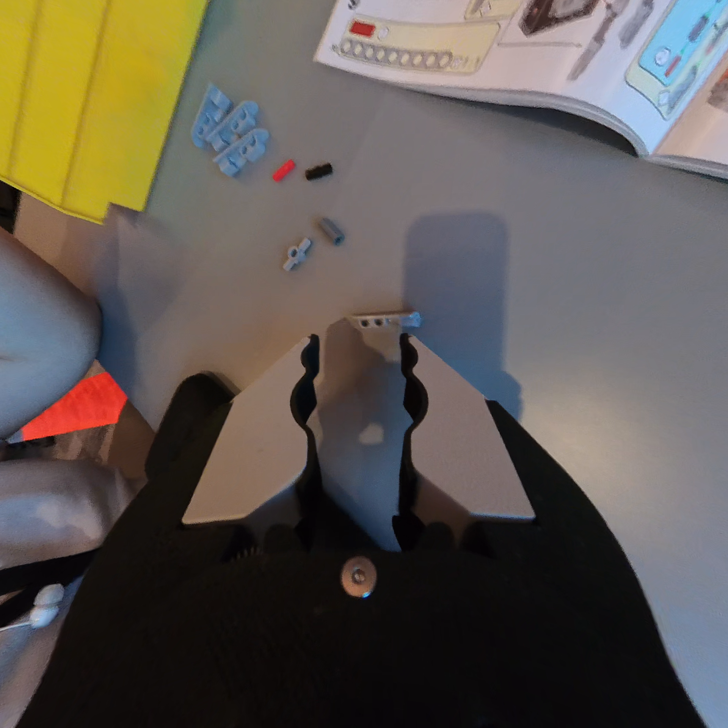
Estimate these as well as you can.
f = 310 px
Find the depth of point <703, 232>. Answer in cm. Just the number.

11.2

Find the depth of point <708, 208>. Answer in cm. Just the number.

11.1

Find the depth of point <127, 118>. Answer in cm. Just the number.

20.9

